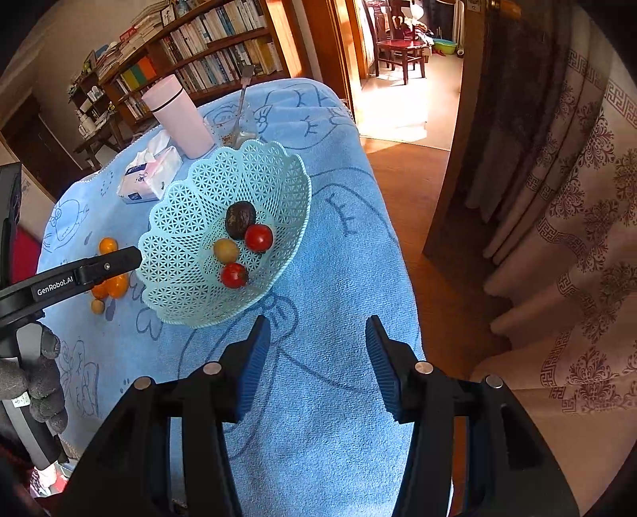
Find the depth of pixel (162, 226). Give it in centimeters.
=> 26.5
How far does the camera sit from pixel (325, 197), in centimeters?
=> 24.4
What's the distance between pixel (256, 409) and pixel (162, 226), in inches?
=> 9.4
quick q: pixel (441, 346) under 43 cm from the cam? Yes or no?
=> No.
